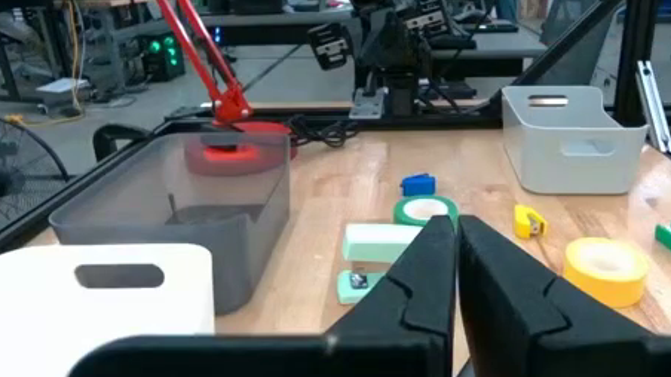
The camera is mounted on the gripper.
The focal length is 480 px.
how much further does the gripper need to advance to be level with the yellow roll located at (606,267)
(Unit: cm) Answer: 22 cm
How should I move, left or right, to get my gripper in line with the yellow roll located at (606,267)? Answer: right
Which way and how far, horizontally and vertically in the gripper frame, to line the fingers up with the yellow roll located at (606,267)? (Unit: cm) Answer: right by 14 cm; down by 16 cm
